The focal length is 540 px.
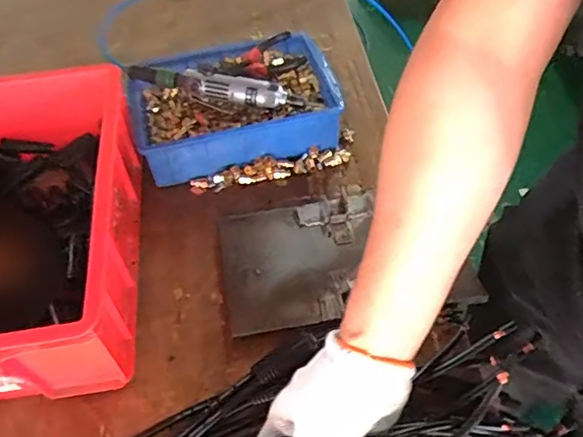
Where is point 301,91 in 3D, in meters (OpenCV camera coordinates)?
(0.015, -0.189, 0.796)

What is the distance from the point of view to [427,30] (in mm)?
393

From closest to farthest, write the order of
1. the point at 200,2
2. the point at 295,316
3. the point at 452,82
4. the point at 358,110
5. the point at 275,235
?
1. the point at 452,82
2. the point at 295,316
3. the point at 275,235
4. the point at 358,110
5. the point at 200,2

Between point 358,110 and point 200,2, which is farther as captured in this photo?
point 200,2

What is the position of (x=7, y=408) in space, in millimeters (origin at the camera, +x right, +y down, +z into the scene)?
(-306, 205, 573)

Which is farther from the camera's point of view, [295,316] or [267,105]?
[267,105]

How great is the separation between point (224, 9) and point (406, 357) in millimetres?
835

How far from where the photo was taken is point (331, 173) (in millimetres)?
773

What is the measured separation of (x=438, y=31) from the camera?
38.1 centimetres

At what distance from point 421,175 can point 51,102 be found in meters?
0.568

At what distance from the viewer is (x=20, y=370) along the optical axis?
1.664 feet

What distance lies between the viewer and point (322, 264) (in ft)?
2.157

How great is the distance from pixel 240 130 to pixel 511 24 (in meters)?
0.437

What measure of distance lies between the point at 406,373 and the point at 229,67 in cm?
56.3

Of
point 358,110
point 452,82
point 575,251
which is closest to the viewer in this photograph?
point 452,82

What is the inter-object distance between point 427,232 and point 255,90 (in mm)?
428

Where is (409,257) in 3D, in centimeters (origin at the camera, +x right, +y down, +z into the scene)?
(8.5, 2.8, 38.8)

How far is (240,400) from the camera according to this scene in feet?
1.826

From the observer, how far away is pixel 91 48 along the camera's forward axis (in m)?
1.006

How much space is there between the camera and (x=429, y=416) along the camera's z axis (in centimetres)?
54.6

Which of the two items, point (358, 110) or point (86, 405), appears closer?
point (86, 405)

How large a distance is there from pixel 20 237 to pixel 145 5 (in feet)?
1.833

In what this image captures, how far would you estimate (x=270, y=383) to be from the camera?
0.564 metres
